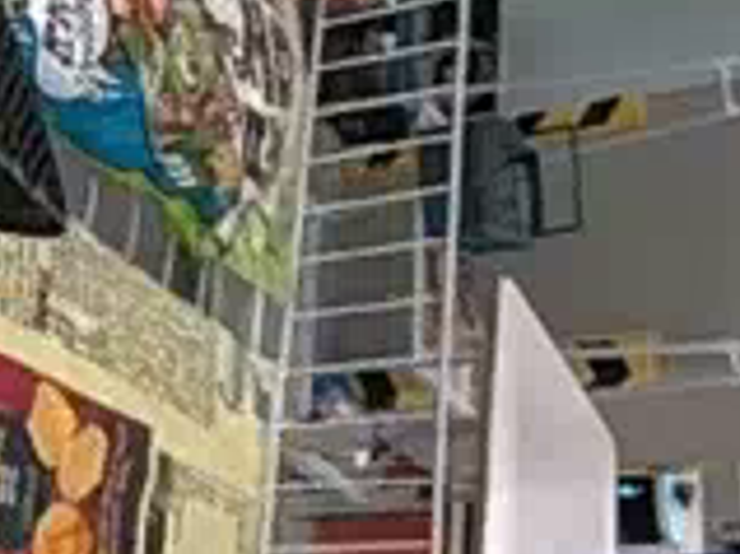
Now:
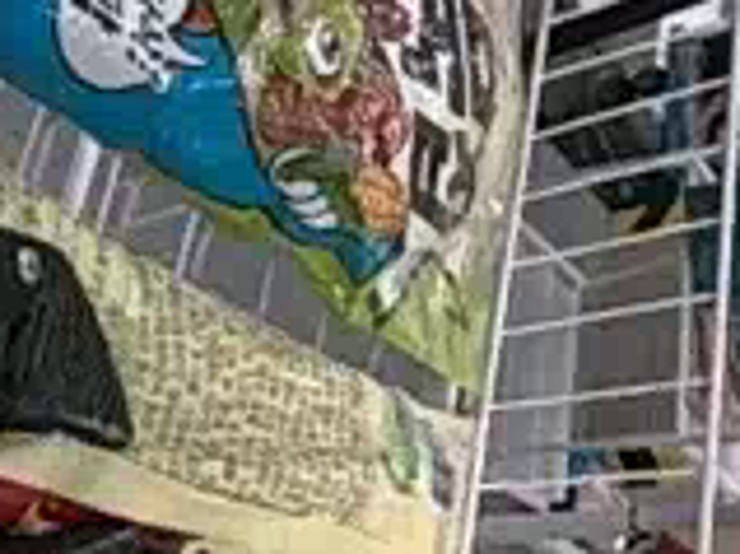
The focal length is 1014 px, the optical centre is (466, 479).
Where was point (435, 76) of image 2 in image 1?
[253, 74]
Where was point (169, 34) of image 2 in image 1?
[99, 64]
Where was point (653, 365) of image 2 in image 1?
[389, 296]
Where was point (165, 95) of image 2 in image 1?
[95, 104]
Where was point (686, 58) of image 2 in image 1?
[414, 1]
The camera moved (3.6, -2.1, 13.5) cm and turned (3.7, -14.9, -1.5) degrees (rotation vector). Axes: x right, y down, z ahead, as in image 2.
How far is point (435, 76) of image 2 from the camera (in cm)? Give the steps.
Same point in image 1: (253, 74)
Lens distortion: small
With the camera's turn undone = (253, 74) rotated by (-3.7, 14.9, 1.5) degrees = (531, 153)
Parallax in x = 531 - 435 = 96 px
Pixels from centre = 531 - 466 = 65 px
Depth = (focal length · move right - pixels from centre · move ahead) / parallax = (1014 · 3.6 - 65 · 13.5) / 96 = (3650.4 - 877.5) / 96 = 2772.9 / 96 = 28.9 cm
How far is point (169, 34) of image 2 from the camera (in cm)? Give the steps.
Same point in image 1: (99, 64)
Lens distortion: small
With the camera's turn undone = (99, 64) rotated by (-3.7, 14.9, 1.5) degrees = (391, 153)
Parallax in x = 391 - 169 = 222 px
Pixels from centre = 391 - 466 = -75 px
Depth = (focal length · move right - pixels from centre · move ahead) / parallax = (1014 · 3.6 - (-75) · 13.5) / 222 = (3650.4 - (-1012.5)) / 222 = 4662.9 / 222 = 21.0 cm
